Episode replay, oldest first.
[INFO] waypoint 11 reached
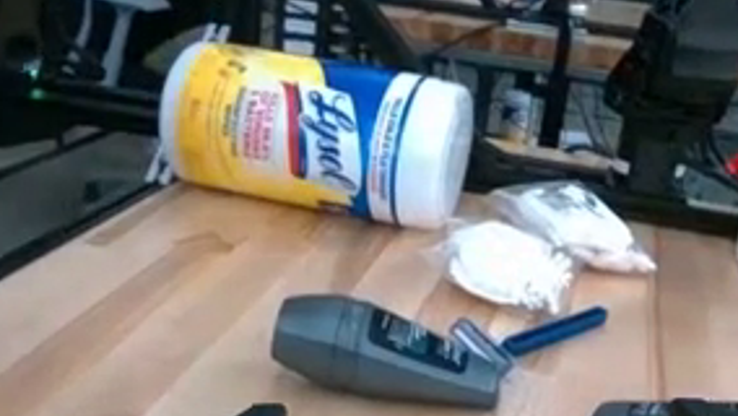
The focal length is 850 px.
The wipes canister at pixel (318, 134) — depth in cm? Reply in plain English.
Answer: Approximately 57.8 centimeters.
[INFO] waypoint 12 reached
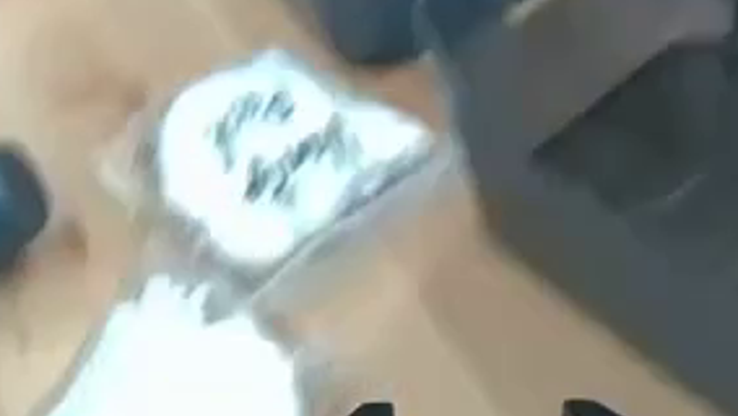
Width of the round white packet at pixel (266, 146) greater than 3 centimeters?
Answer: yes
